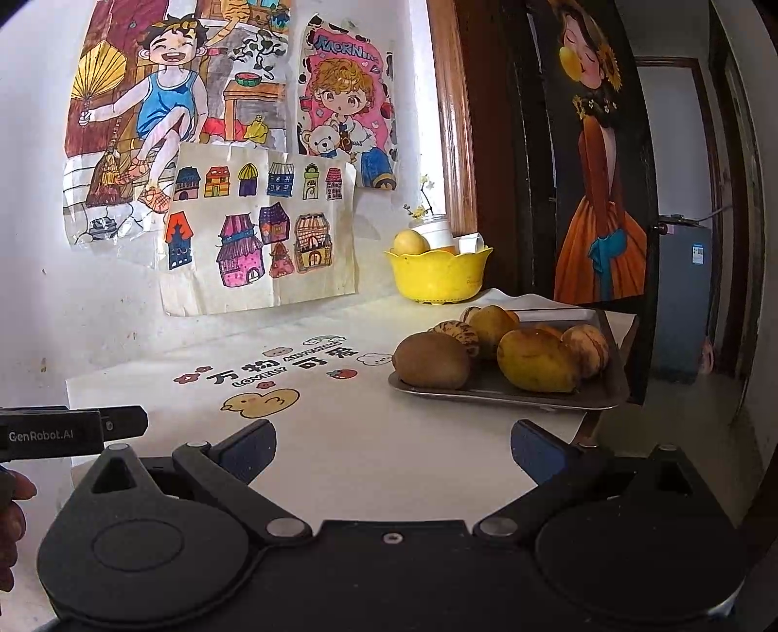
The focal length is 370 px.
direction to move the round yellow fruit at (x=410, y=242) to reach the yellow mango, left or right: right
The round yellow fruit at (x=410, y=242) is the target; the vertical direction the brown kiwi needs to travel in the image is up.
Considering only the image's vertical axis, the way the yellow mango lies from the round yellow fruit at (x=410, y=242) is down.
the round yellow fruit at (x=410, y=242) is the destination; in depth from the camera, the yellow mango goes farther
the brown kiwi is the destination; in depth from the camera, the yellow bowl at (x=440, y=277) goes closer
